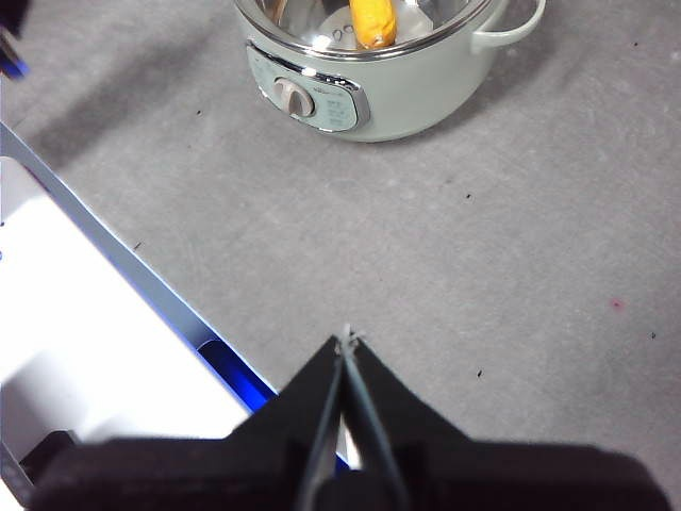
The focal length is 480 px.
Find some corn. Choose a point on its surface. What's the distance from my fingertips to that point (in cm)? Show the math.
Where the fingertips would meet: at (348, 346), depth ≈ 13.4 cm
Corn: at (371, 19), depth ≈ 42.7 cm
Forward = object depth - fingertip depth = 42.7 - 13.4 = 29.3 cm
Right of the fingertips ≈ 2.0 cm
Down from the fingertips ≈ -23.3 cm
Distance = sqrt(forward^2 + right^2 + down^2) = sqrt(29.3^2 + 2.0^2 + (-23.3)^2) = 37.5 cm
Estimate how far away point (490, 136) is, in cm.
47.5
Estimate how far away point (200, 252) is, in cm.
46.7
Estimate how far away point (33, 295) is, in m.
0.469
